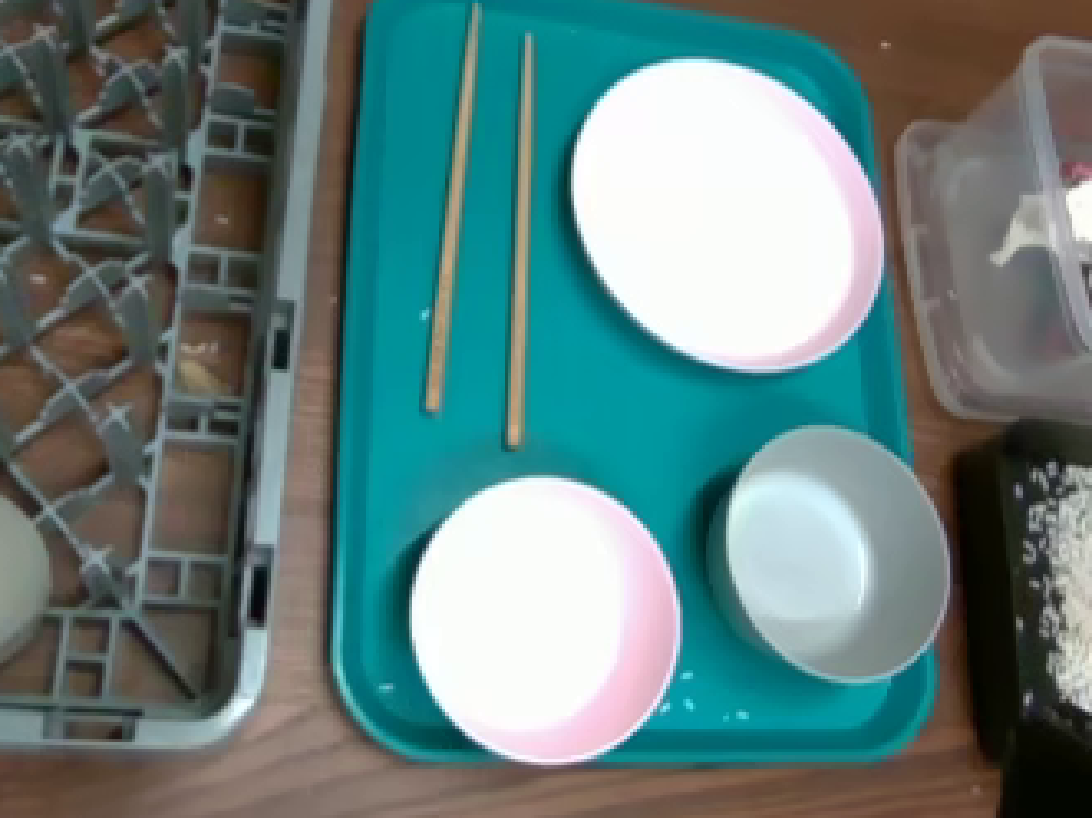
Operator: Estimate the pink bowl at x=546, y=608's real width, not how big it looks in the image. [m]
Robot: 0.118 m.
